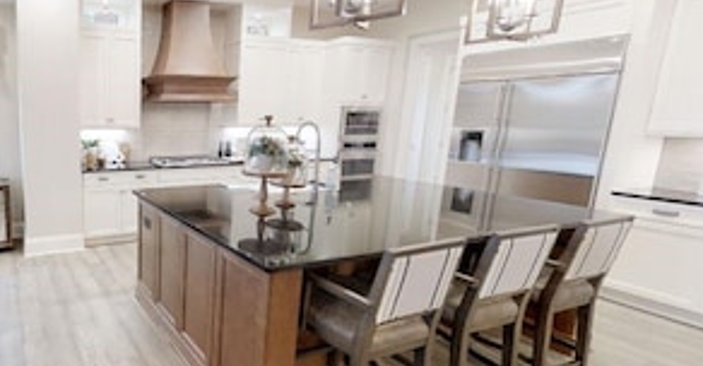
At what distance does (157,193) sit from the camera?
8.25 feet

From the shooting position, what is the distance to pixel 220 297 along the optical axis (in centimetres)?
200

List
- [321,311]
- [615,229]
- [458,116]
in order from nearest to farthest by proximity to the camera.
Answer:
[321,311]
[615,229]
[458,116]

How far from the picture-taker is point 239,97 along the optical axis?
15.0ft

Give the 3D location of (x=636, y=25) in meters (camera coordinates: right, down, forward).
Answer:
(1.78, -1.16, 3.94)

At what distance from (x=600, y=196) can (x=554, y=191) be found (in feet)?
0.93

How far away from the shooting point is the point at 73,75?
3119mm

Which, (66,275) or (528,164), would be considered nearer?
(66,275)

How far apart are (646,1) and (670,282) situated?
1.95 metres

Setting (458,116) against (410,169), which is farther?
(410,169)

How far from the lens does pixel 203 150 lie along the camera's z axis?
15.7 feet

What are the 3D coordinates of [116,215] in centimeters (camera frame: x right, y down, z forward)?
(-234, 35, 374)

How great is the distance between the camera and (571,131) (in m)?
4.24

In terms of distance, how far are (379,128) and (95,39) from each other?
143 inches

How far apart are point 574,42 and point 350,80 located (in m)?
2.06

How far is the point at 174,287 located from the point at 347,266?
997mm

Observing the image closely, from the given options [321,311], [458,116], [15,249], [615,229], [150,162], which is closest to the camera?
[321,311]

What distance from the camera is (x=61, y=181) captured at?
326 centimetres

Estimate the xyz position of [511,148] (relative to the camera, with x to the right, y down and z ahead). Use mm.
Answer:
(1167, -344, 4549)

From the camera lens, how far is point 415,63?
5.67m

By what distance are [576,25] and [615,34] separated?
0.90ft

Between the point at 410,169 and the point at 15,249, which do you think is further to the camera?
the point at 410,169

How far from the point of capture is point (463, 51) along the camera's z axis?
4835 millimetres
